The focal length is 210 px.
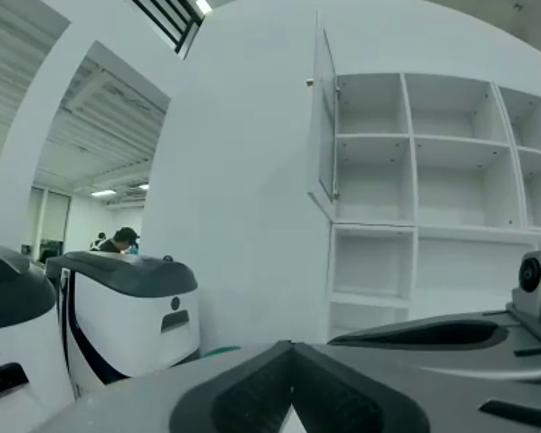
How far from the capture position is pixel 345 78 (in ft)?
2.666

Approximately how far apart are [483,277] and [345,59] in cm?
132.3

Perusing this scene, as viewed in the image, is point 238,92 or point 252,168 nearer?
point 252,168

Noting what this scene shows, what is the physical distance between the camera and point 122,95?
70.74 inches

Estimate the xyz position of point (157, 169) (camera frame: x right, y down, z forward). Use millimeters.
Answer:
(-836, -353, 1500)

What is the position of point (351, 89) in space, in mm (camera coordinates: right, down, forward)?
(353, -586, 866)

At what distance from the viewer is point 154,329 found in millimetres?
659

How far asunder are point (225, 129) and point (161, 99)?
85.8cm

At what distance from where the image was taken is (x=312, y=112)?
469 mm

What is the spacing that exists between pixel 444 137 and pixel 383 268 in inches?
22.05

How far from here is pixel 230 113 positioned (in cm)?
131.7

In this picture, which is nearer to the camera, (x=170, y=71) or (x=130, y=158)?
(x=170, y=71)

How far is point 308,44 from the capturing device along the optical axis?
1218 millimetres

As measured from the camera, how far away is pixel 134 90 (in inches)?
59.83

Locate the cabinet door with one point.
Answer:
[325,113]

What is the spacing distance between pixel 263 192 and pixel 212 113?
741 mm

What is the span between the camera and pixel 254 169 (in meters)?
1.149

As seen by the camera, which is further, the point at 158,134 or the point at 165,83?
the point at 158,134
